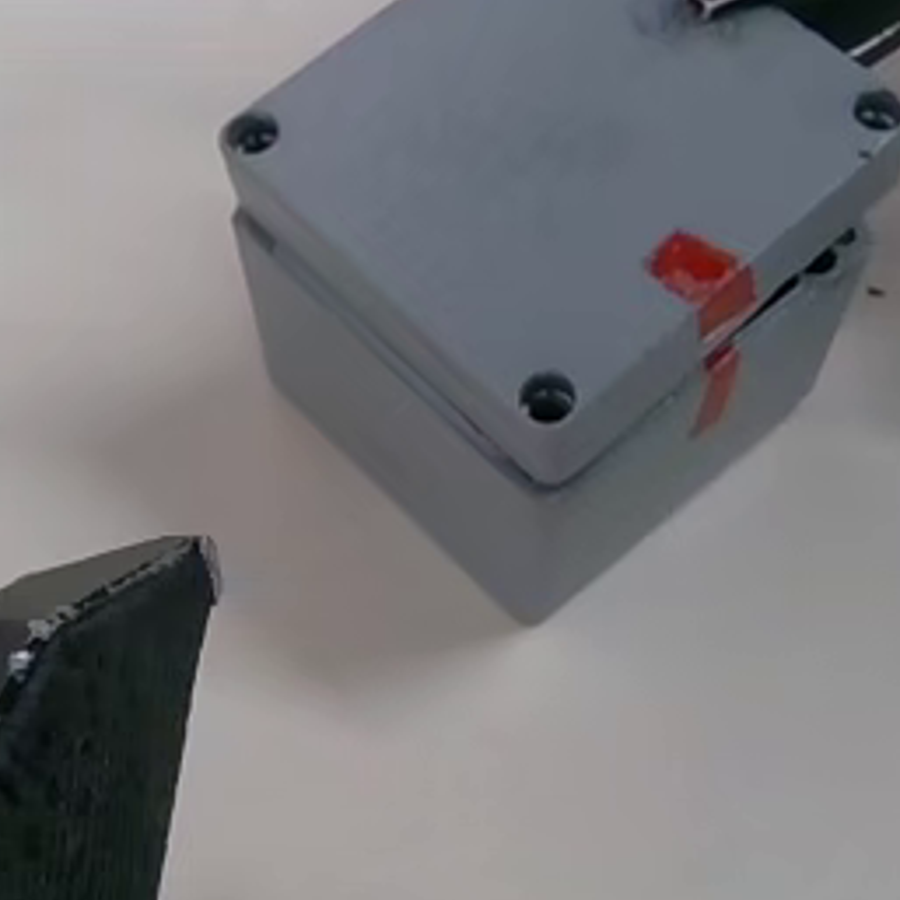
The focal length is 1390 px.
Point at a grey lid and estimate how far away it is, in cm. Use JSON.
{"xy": [485, 162], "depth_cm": 19.3}
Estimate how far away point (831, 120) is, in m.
0.195
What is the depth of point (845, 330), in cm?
26.8
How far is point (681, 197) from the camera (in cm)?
19.1
